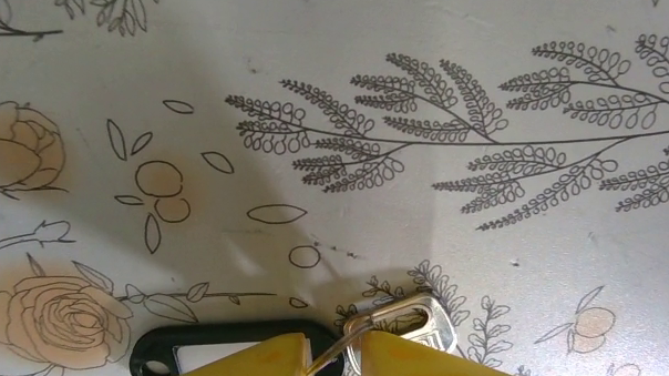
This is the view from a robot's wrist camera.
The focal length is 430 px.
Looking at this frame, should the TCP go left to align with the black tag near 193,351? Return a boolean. true
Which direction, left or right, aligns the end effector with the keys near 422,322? right
